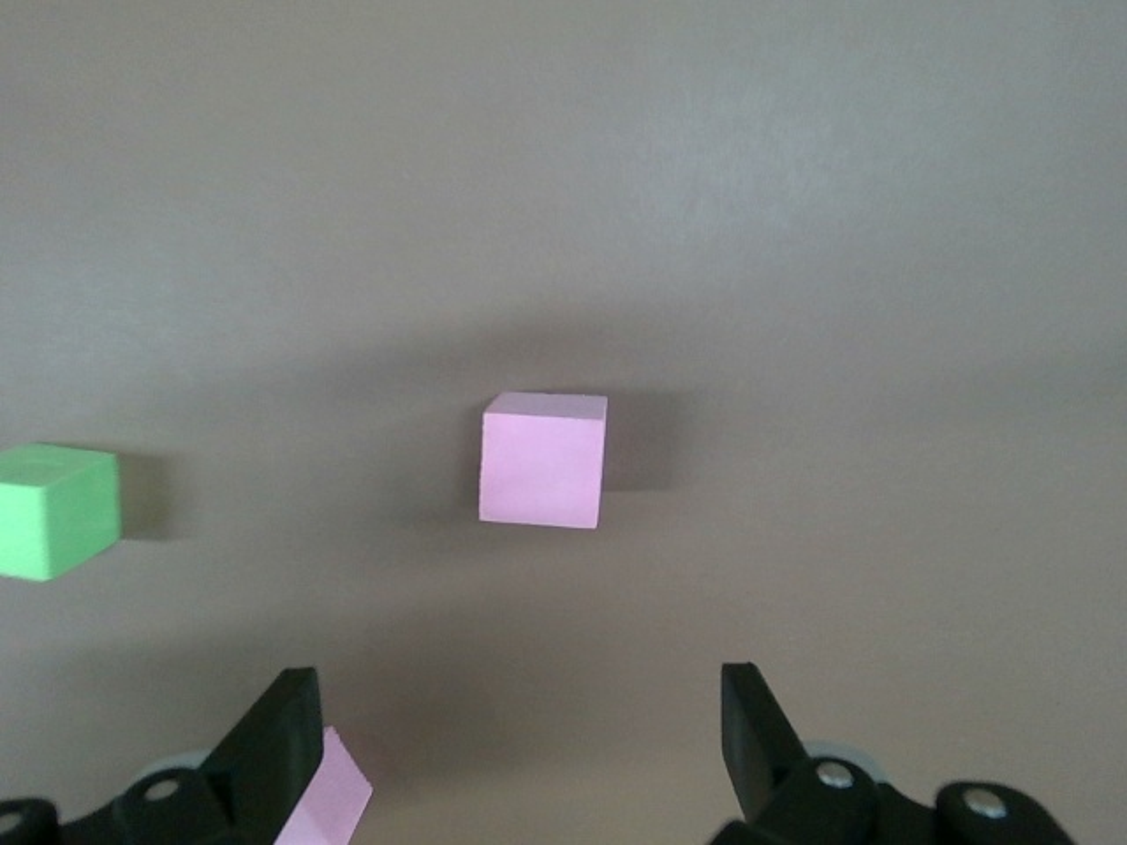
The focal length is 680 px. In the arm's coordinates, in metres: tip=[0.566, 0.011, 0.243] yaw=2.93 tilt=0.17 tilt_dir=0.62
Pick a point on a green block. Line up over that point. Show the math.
Green block: at (53, 511)
Where the gripper would land: (585, 453)
Error right in the picture: about -0.310 m
Error up in the picture: about -0.041 m
Picture right, in the arm's axes = (cos(yaw), sin(yaw)) = (cos(2.93), sin(2.93)) = (-0.978, 0.210)
Picture up, in the arm's axes = (-sin(yaw), cos(yaw)) = (-0.210, -0.978)
Move = error right * picture right + error up * picture up = -0.310 * (-0.978, 0.210) + (-0.041) * (-0.210, -0.978) = (0.312, -0.025) m
New position = tip + move = (0.566, 0.011) + (0.312, -0.025) = (0.878, -0.014) m
Length of the move = sqrt(0.312^2 + (-0.025)^2) = 0.313 m
Already lined up (within 0.02 m)? 0.313 >= 0.02, so no
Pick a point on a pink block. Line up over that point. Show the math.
Pink block: at (326, 798)
Where the gripper would land: (585, 453)
Error right in the picture: about -0.174 m
Error up in the picture: about -0.246 m
Picture right, in the arm's axes = (cos(yaw), sin(yaw)) = (cos(2.93), sin(2.93)) = (-0.978, 0.210)
Picture up, in the arm's axes = (-sin(yaw), cos(yaw)) = (-0.210, -0.978)
Move = error right * picture right + error up * picture up = -0.174 * (-0.978, 0.210) + (-0.246) * (-0.210, -0.978) = (0.222, 0.204) m
New position = tip + move = (0.566, 0.011) + (0.222, 0.204) = (0.788, 0.215) m
Length of the move = sqrt(0.222^2 + 0.204^2) = 0.301 m
Already lined up (within 0.02 m)? 0.301 >= 0.02, so no
